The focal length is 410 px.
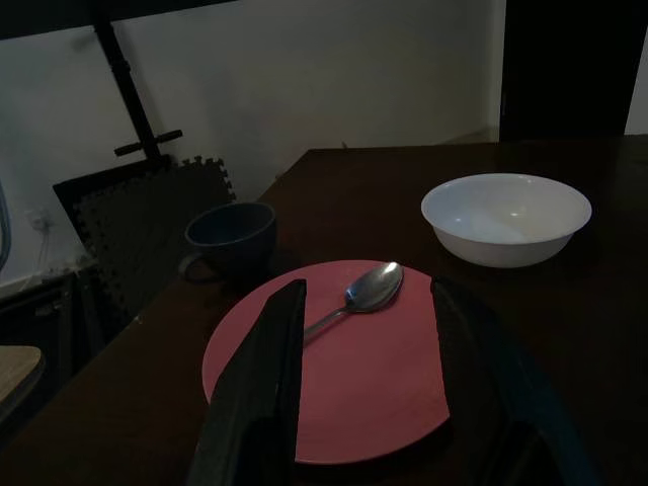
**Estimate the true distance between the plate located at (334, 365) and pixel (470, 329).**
It comes to 9.4 inches.

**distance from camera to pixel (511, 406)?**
Looks like 2.6 inches.

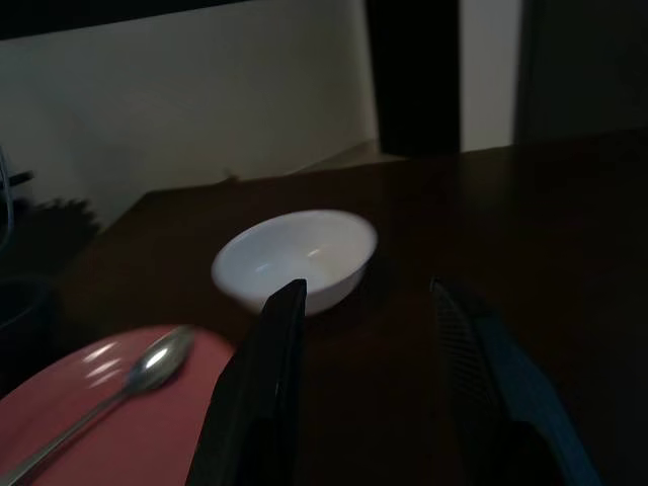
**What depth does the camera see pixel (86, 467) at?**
It's roughly 9.9 inches from the lens.

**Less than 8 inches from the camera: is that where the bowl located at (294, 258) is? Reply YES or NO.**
NO

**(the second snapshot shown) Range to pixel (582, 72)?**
About 33.2 inches from the camera.

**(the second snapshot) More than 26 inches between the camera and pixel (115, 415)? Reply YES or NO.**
NO

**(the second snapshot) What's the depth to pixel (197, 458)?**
About 2.4 inches.

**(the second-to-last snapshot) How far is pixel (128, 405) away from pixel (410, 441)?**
Roughly 8.2 inches in a straight line.

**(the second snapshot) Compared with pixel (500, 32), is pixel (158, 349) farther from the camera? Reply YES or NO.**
NO

